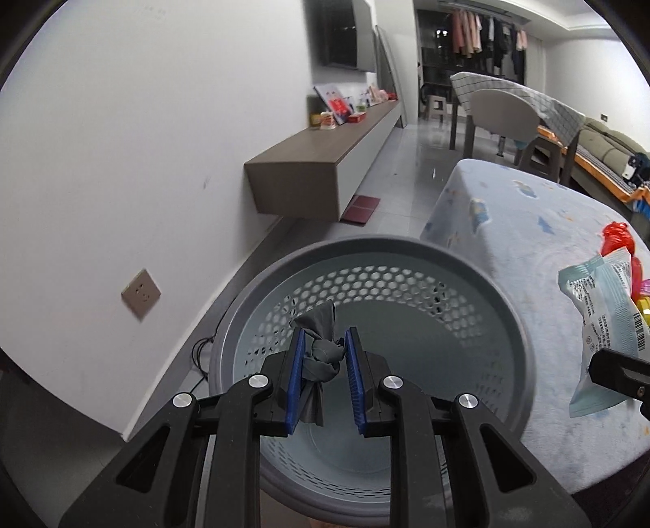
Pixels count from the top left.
Prompt: Is the separation between pixel (330, 226) and the camera under 80 centimeters?
Response: Nope

Prompt: Based on this photo, what's the distance between pixel (330, 226) and pixel (290, 392)?
Response: Approx. 106.7 centimeters

Prompt: what is distance of pixel (290, 392) to the camera
Response: Approx. 7.6 centimeters

Prompt: Say the depth of pixel (434, 116).
Response: Approx. 321.8 centimeters

Prompt: Farther one, pixel (375, 433) or pixel (145, 165)?
Response: Pixel (145, 165)

